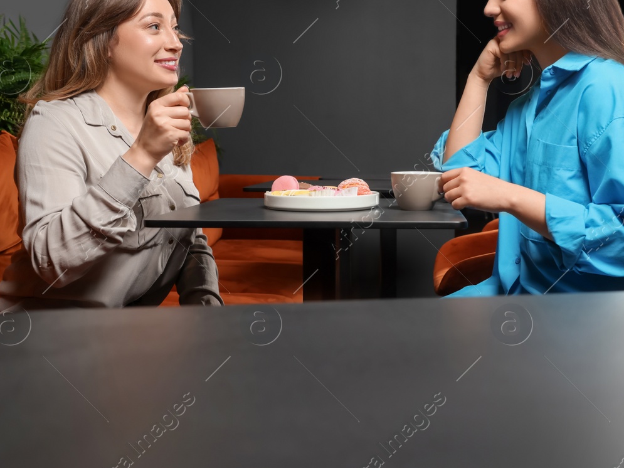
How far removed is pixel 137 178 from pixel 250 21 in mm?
3983

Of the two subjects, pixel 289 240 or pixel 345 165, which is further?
pixel 345 165

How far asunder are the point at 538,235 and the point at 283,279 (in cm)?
142

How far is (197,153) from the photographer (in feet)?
12.4

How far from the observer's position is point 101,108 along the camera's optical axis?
157cm

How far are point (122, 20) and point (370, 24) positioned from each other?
12.0 feet

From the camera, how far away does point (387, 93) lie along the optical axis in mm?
5050

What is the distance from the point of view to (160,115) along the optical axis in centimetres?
125

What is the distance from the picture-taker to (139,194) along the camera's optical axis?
1302 mm

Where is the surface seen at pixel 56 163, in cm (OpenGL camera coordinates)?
(-48, 13, -139)

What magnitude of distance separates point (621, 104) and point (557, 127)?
6.1 inches

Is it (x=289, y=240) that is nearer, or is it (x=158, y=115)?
(x=158, y=115)

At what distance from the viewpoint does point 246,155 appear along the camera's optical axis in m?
5.16

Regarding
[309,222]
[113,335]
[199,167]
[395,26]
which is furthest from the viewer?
[395,26]

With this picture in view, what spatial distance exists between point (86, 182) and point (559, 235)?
92 cm

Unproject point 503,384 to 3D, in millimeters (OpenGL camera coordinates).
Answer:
(130, -102, -480)

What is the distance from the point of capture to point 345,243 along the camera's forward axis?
5.12ft

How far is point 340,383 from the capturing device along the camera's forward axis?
495 millimetres

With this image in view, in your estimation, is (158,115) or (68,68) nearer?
(158,115)

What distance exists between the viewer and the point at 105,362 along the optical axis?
56 centimetres

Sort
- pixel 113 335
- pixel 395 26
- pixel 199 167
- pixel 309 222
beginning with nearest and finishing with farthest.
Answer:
pixel 113 335 < pixel 309 222 < pixel 199 167 < pixel 395 26

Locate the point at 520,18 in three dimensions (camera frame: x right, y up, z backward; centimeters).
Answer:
(43, 44, -142)

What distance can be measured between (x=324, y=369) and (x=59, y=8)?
3138 mm
